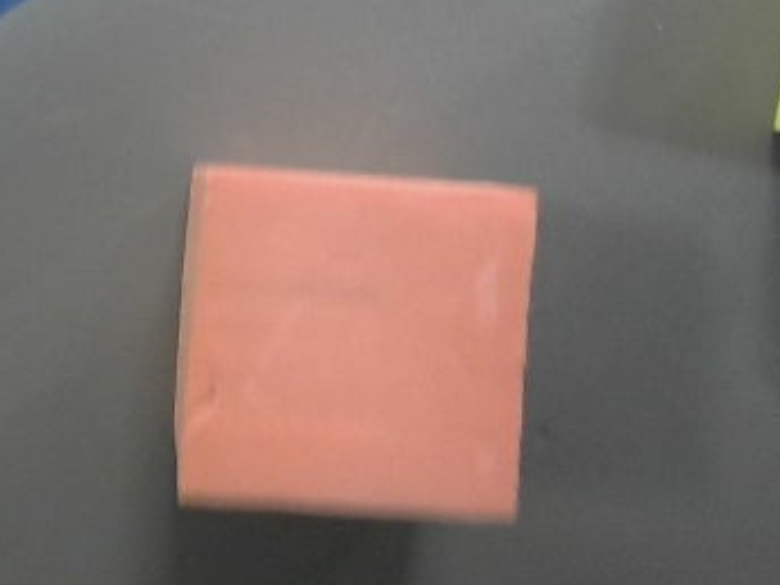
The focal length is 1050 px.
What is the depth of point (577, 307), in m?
0.25
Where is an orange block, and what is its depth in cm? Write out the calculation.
Position in the image: (352, 316)
Endpoints: (182, 334), (524, 357)
Span in pixels = √((524 − 182)² + (357 − 334)²) = 343 px
True span ≈ 6.2 cm
Depth = focal length × true span / span in pixels = 1050 × 6.2 / 343 = 19.0 cm
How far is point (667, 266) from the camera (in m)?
0.26
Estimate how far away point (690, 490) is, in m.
0.26
